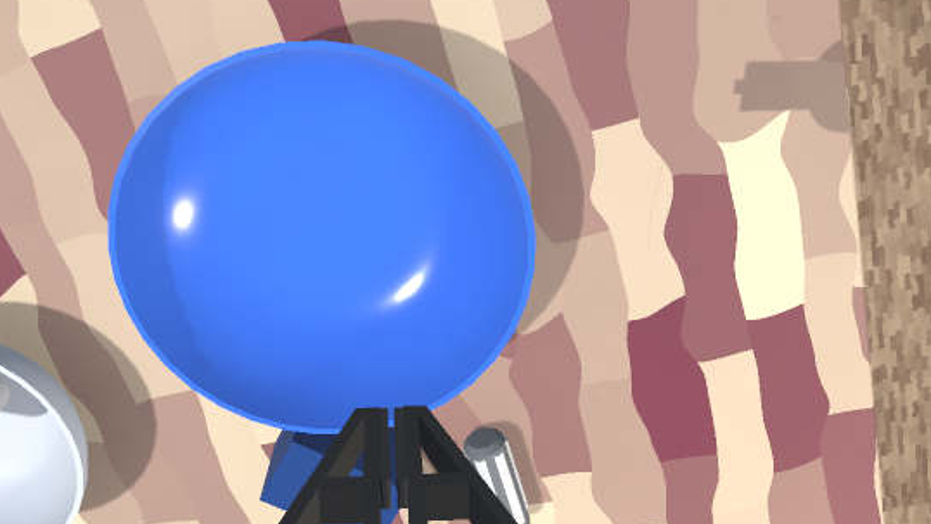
Q1. How far forward is the screwdriver located at (497, 471), measured from the fingertips along where the gripper points? (in m)
A1. 0.196

Q2. How far am I from the bowl located at (321, 236), measured at the fingertips? (in m)
A2. 0.233

Q3. Where do I need to move, side to side and up and down, to be pointing at the screwdriver located at (497, 471)? (in m)
A3. right by 0.060, then down by 0.190

Q4. How far to the side of the end effector does point (776, 511) lie? (in m)
A4. right by 0.218

Q5. Point (125, 277) is how far from the camera? (in m)
A5. 0.303

Q6. Tool frame: point (776, 511)'s up/down offset from the tool axis? (in m)
A6. down by 0.231

Q7. What is the depth value of point (139, 312)? (in m)
A7. 0.308

Q8. Point (776, 511): how far in front of the fingers, along the direction the hand points? (in m)
A8. 0.209

